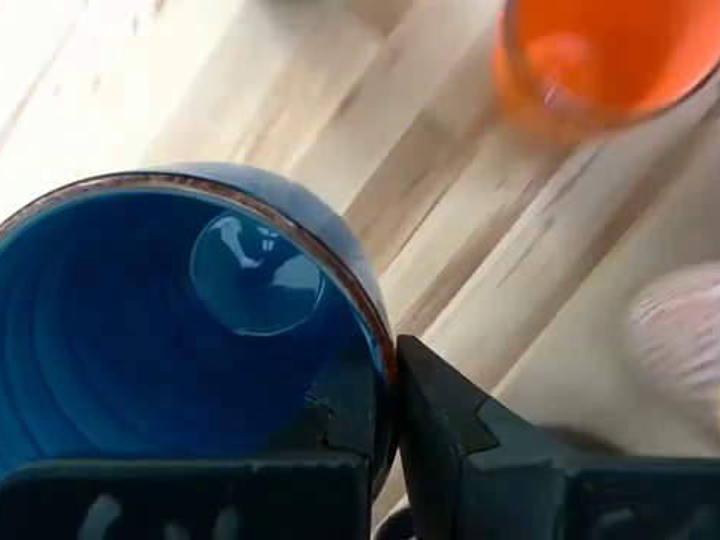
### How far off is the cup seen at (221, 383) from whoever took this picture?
148 millimeters

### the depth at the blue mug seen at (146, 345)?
141 millimeters

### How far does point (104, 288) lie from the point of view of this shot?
131 millimeters

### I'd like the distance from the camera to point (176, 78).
320 millimeters

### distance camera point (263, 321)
168 millimeters

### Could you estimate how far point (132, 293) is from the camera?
141 millimeters

